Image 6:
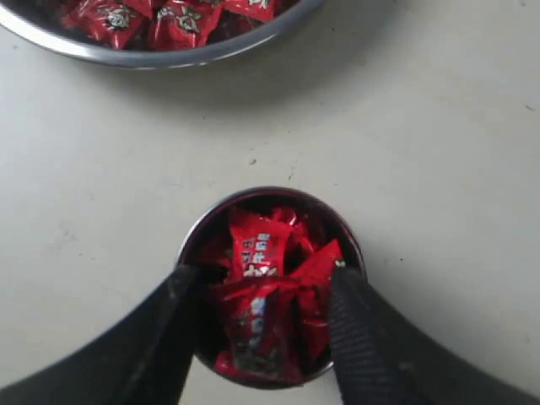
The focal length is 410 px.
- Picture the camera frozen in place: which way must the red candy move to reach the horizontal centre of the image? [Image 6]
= right
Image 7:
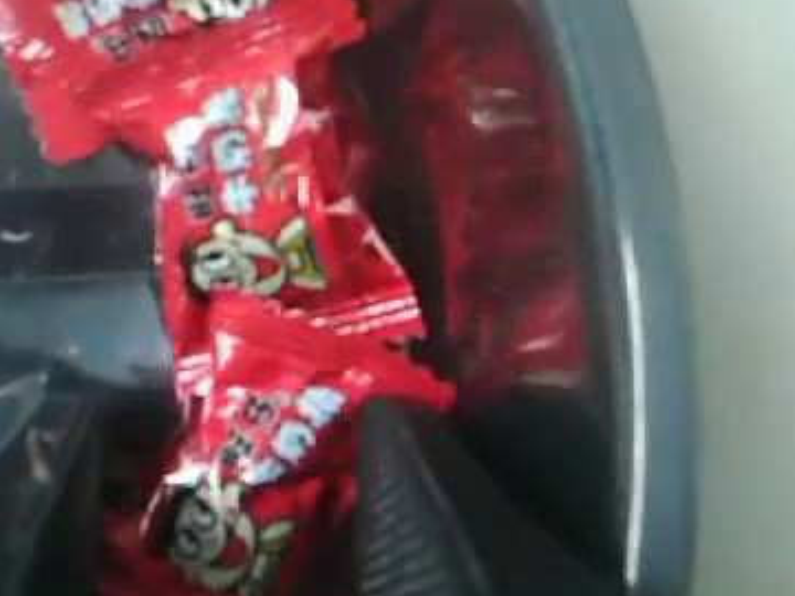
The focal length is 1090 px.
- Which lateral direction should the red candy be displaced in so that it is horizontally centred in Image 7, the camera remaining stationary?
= right
